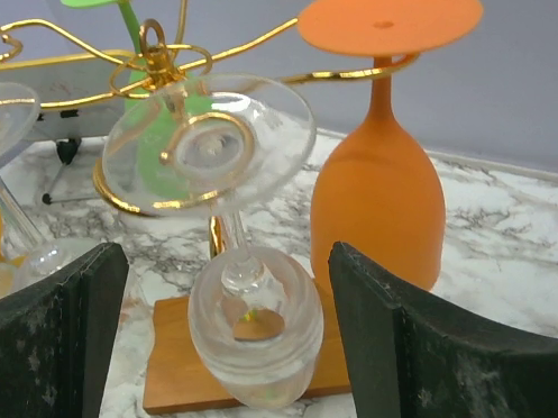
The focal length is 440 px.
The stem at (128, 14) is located 224 millimetres from the end effector's fingertips.
